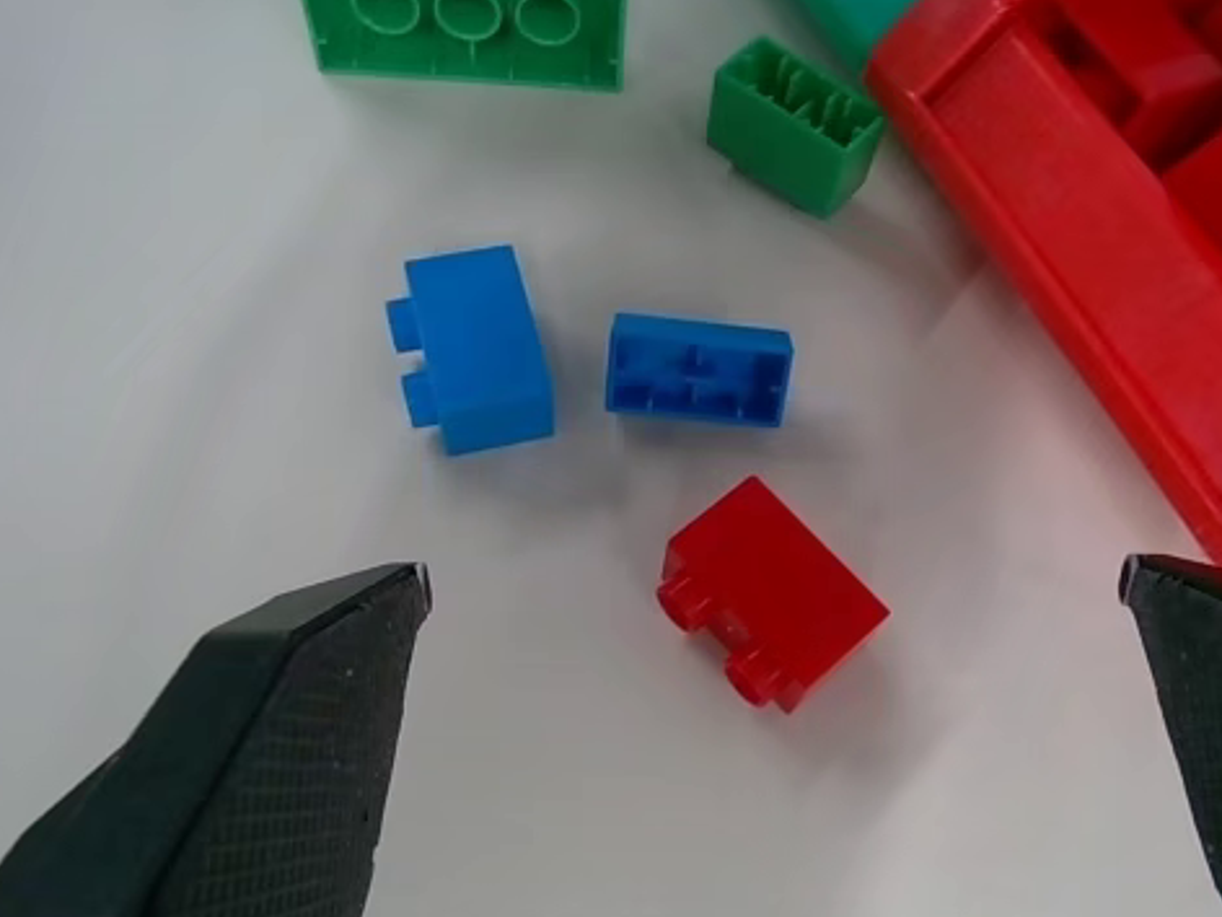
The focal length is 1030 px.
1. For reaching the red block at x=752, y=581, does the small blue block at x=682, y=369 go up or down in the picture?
Down
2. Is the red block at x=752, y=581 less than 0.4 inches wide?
No
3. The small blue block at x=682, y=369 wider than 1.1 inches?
No
